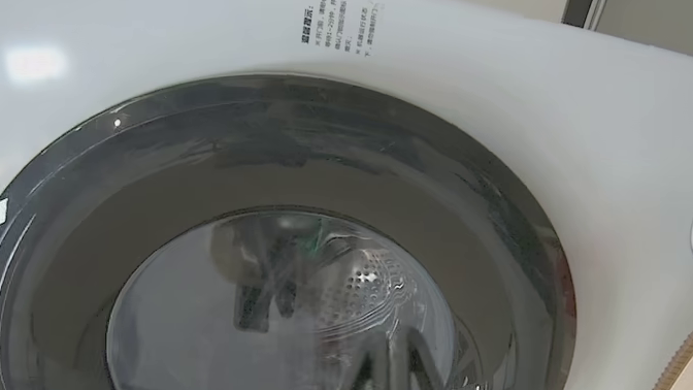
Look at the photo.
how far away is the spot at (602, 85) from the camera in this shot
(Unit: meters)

About 0.360 m from the camera.

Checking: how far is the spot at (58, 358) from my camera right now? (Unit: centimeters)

Around 38.5 cm.

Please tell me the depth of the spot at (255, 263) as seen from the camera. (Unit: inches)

About 17.0 in.

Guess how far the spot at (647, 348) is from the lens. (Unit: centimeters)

I'd say 47.1 cm.

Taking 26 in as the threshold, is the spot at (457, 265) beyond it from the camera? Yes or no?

No

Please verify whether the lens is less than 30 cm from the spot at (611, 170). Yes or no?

No

